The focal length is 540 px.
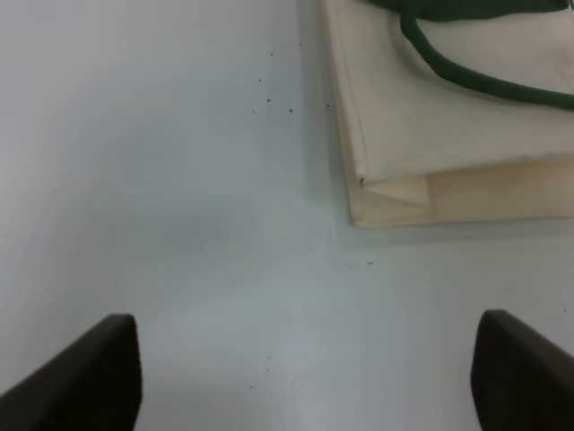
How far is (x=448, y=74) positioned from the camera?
43.8cm

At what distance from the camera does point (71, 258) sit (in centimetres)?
40.2

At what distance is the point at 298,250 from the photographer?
0.405m

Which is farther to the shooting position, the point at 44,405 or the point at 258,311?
the point at 258,311

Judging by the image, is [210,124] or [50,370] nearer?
[50,370]

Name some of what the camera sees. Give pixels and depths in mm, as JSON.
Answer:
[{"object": "white table", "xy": [162, 180], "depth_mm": 440}]

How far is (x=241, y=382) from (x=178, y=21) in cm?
36.6

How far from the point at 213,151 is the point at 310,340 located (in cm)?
18.2

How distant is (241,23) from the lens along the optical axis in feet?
1.781

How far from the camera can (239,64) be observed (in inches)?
20.22

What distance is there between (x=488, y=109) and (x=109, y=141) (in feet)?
1.008

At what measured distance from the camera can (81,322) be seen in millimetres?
375

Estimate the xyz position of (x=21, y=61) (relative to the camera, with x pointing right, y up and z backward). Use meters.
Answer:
(-0.252, 0.147, -0.512)

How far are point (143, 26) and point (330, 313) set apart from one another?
1.140ft

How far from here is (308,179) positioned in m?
0.440

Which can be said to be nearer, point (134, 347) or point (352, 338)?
point (134, 347)

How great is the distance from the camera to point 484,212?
1.331ft

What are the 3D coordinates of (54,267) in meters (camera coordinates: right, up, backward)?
(-0.172, -0.035, -0.398)
